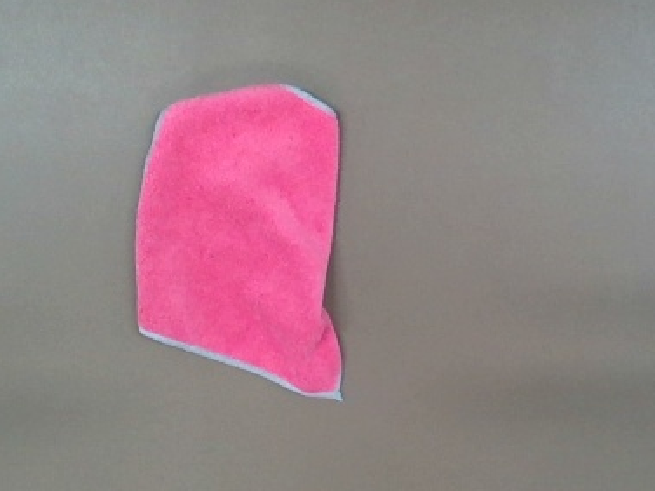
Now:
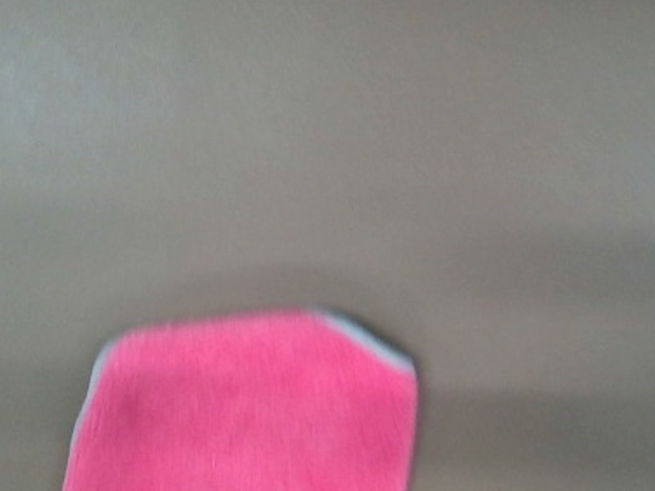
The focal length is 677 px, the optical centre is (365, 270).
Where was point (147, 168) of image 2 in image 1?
[181, 7]
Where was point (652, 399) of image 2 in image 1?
[471, 129]
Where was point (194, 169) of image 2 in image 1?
[208, 7]
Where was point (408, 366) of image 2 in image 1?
[333, 114]
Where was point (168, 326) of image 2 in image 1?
[197, 99]
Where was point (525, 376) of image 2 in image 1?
[399, 119]
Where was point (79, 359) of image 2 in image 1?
[146, 122]
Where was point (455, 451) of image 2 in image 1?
[363, 165]
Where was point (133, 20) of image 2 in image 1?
out of view
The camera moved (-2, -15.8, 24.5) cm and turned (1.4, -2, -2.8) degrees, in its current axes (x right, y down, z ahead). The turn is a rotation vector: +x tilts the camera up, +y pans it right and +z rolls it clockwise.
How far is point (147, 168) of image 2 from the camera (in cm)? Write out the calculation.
Same point in image 1: (181, 7)
Lens distortion: small
With the camera's turn undone = (181, 7) rotated by (-1.4, 2, 2.8) degrees = (220, 20)
Shift in y = 20 − 168 = -148 px
Pixels from centre = 20 − 270 = -250 px
Depth = (focal length × move down − pixels from centre × move ahead) ÷ shift = (677 × (-15.8) − (-250) × 24.5) ÷ (-148) = (-10696.6 − (-6125)) ÷ (-148) = -4571.6 ÷ (-148) = 30.9 cm
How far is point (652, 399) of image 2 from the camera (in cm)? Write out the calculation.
Same point in image 1: (471, 129)
Lens distortion: small
With the camera's turn undone = (471, 129) rotated by (-1.4, 2, 2.8) degrees = (501, 151)
Shift in y = 151 − 399 = -248 px
Pixels from centre = 151 − 270 = -119 px
Depth = (focal length × move down − pixels from centre × move ahead) ÷ shift = (677 × (-15.8) − (-119) × 24.5) ÷ (-248) = (-10696.6 − (-2915.5)) ÷ (-248) = -7781.1 ÷ (-248) = 31.4 cm
